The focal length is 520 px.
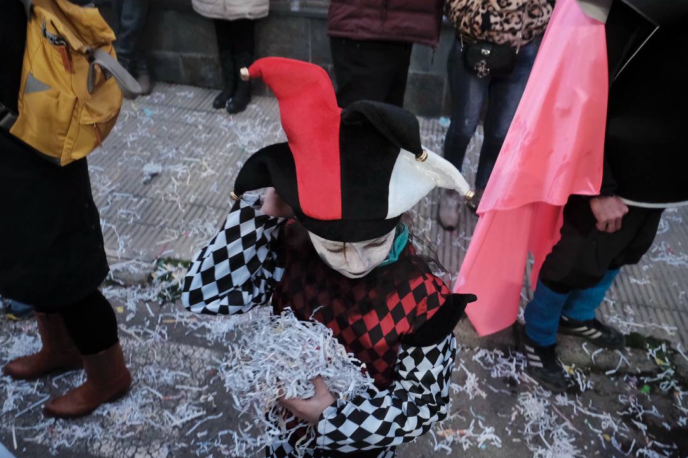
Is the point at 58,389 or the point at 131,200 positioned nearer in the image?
the point at 58,389

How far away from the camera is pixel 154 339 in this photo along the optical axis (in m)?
2.91

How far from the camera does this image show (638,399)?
2.72 metres

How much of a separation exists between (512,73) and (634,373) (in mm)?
1879

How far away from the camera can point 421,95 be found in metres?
5.08

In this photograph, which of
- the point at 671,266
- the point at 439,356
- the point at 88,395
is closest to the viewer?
the point at 439,356

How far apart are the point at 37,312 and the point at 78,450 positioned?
0.66 m

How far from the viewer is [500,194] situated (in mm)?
2224

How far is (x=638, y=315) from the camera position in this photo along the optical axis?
3.14m

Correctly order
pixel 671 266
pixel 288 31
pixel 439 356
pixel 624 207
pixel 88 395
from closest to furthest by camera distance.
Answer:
pixel 439 356, pixel 624 207, pixel 88 395, pixel 671 266, pixel 288 31

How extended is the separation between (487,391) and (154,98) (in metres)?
4.36

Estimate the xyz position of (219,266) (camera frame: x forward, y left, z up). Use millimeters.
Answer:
(1520, 362, -108)

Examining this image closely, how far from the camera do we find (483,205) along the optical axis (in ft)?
7.56

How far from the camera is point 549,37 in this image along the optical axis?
6.61 ft

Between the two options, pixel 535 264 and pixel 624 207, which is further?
pixel 535 264

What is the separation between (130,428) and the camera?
98.2 inches

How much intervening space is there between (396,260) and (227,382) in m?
0.58

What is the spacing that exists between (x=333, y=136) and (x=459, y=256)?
2444 millimetres

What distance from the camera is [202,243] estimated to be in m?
3.51

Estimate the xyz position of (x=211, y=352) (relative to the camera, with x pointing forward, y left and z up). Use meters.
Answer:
(2.85, 0.72, -0.67)

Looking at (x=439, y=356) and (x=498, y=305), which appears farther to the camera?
(x=498, y=305)

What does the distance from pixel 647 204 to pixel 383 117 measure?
1491 mm

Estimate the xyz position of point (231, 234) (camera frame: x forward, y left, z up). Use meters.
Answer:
(1.51, 0.32, -0.02)
